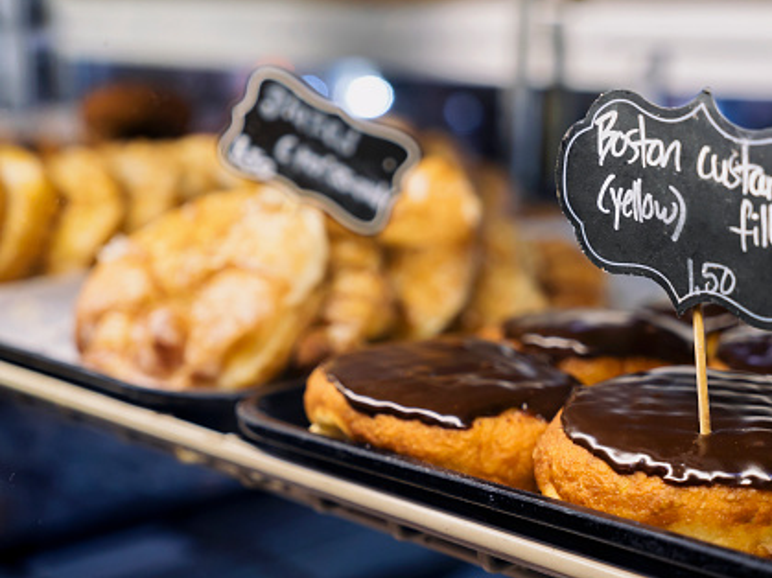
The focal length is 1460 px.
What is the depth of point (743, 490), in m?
0.403
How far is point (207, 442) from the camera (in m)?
0.511
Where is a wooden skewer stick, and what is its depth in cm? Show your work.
Location: (701, 370)
Opposite edges: (697, 306), (704, 433)
Span in the image = sqrt((704 - 697)^2 + (433 - 306)^2) = 127 px
Actual span ≈ 3.7 cm
Distance = focal length * actual span / span in the image = 1460 * 3.7 / 127 = 42.5 cm
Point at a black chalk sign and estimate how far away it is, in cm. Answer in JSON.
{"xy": [701, 205], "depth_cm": 41.6}
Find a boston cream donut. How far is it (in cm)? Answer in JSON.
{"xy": [690, 466], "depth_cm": 40.8}
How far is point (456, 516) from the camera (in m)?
0.438
